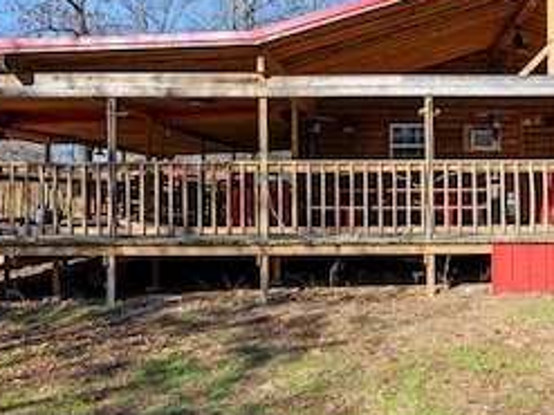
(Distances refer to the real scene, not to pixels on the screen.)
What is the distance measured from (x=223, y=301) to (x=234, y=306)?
390 mm

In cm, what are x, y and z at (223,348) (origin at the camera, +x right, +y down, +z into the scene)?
(-51, 140, 847)

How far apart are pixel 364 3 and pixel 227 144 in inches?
460

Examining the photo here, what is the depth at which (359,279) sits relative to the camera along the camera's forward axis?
12857 mm

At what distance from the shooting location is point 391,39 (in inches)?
484

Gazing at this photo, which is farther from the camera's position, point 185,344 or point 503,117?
point 503,117

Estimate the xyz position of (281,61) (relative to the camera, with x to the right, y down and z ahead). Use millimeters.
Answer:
(87, -2130, 12007)

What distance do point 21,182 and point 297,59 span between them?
454 centimetres

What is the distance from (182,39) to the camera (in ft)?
33.6

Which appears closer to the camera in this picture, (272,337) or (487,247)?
(272,337)

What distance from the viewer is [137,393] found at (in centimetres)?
709

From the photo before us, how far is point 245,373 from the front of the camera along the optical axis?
24.5 ft

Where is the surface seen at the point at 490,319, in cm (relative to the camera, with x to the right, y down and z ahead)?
(234, 123, 887)

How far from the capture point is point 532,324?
849 cm

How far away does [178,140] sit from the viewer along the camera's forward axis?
2099 centimetres

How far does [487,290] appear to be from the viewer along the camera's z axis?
1086cm

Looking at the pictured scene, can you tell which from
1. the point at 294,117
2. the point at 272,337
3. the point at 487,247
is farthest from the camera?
the point at 294,117

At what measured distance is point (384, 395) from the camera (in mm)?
6452

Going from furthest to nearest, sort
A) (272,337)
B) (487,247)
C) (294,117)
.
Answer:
(294,117) → (487,247) → (272,337)

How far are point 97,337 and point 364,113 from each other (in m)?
7.98

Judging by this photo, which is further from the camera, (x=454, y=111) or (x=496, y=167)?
(x=454, y=111)

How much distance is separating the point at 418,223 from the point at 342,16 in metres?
4.80

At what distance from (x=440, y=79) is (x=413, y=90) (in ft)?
1.24
